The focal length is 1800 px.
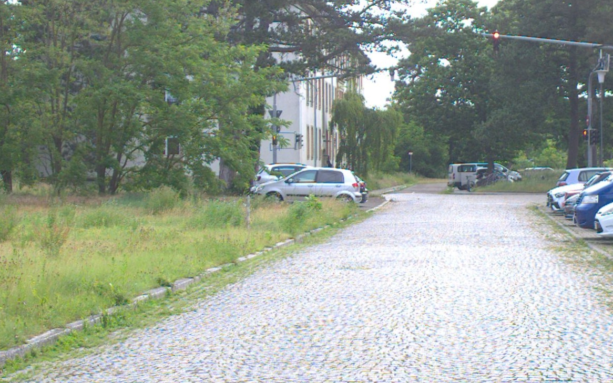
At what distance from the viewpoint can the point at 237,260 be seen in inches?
1099

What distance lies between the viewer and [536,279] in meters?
23.1

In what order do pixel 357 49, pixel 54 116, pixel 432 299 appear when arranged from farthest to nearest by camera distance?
pixel 357 49, pixel 54 116, pixel 432 299

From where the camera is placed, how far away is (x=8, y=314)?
16280 millimetres

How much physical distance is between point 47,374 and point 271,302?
259 inches

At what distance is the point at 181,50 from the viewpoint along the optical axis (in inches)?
2343

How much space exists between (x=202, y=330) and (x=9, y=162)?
45.8 metres

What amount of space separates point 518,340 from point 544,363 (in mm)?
1789

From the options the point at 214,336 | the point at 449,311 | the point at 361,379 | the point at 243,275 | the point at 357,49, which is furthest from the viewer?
the point at 357,49

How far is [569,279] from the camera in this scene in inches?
926

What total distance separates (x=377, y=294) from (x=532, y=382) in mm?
8334

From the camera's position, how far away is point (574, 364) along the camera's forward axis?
530 inches

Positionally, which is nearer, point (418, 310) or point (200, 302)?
point (418, 310)

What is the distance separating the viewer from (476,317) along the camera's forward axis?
17.3 metres

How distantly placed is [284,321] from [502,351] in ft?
12.3

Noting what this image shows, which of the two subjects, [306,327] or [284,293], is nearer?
[306,327]

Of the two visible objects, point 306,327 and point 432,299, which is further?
point 432,299

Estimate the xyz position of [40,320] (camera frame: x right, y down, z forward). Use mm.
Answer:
(-2395, 1154, 16279)

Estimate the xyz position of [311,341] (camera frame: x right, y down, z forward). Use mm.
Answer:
(44, 1270, 15325)

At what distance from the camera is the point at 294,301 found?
20020 millimetres

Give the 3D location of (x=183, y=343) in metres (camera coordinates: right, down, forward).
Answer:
(-1.08, 1.33, 15.81)

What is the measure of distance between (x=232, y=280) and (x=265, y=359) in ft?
33.2

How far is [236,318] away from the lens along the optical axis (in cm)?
1823
